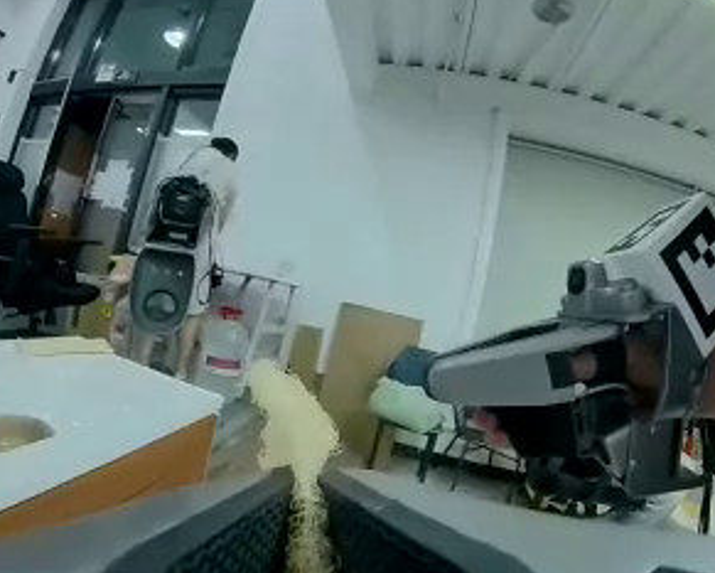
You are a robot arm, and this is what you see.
pixel column 554, row 121 depth (m): 2.6
pixel column 256, row 338/pixel column 330, row 261 closer to camera: pixel column 256, row 338
range to pixel column 288, row 102 (m): 2.9
